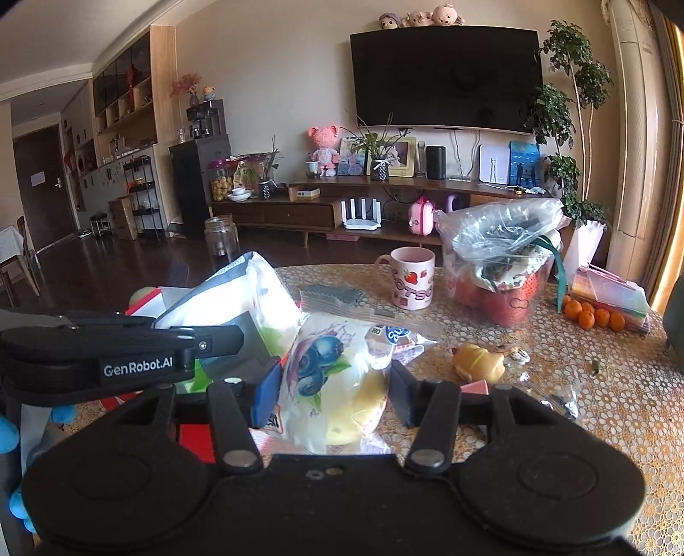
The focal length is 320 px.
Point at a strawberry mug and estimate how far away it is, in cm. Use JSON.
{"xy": [411, 265], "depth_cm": 51.9}
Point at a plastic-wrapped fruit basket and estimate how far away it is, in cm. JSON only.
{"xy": [499, 259], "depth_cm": 45.8}
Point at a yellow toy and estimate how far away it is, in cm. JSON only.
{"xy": [473, 363], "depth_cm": 36.6}
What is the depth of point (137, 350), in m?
0.10
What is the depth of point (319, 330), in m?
0.15
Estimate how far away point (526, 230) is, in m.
0.45
